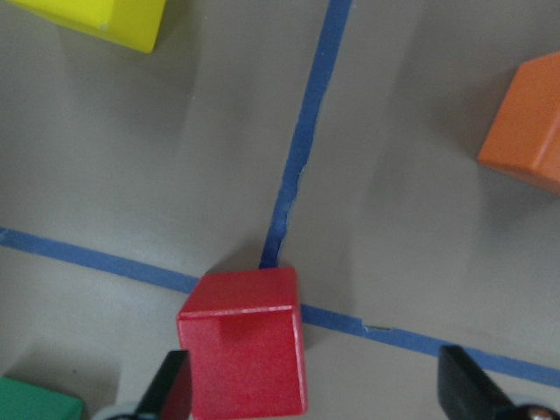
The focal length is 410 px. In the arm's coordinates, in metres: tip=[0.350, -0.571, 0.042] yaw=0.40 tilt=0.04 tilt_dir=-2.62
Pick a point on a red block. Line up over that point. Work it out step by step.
Red block: at (240, 318)
Spot straight below the gripper: (308, 309)
Gap right in the image: about -0.027 m
Gap up in the image: about 0.015 m, after correcting for the viewing angle (in raw pixels, the point is below the landing spot)
Image right, in the arm's axes = (cos(yaw), sin(yaw)) = (cos(0.40), sin(0.40)) = (0.921, 0.389)
Image up, in the arm's axes = (-sin(yaw), cos(yaw)) = (-0.389, 0.921)
Move = gap right * image right + gap up * image up = -0.027 * (0.921, 0.389) + 0.015 * (-0.389, 0.921) = (-0.031, 0.003) m
Goal = tip + move = (0.350, -0.571) + (-0.031, 0.003) = (0.319, -0.568) m
Distance to move = sqrt((-0.031)^2 + 0.003^2) = 0.031 m
Already lined up (within 0.02 m)? 0.031 >= 0.02, so no
